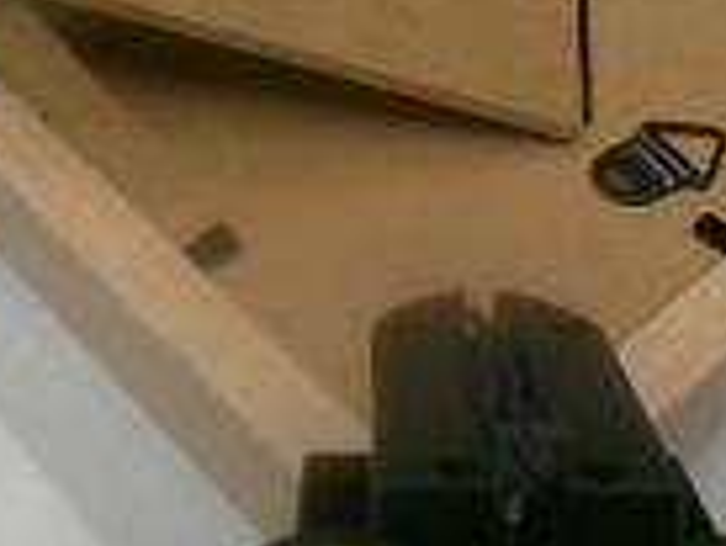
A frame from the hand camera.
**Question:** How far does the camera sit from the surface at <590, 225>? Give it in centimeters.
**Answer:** 14.0 centimeters

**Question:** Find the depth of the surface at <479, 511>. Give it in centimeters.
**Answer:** 7.4 centimeters

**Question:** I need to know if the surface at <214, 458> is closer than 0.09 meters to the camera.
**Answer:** No

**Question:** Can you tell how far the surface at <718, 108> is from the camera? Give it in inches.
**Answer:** 6.1 inches

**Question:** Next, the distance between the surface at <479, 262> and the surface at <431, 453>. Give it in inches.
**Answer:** 2.4 inches

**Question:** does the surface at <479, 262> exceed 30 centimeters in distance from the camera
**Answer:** No

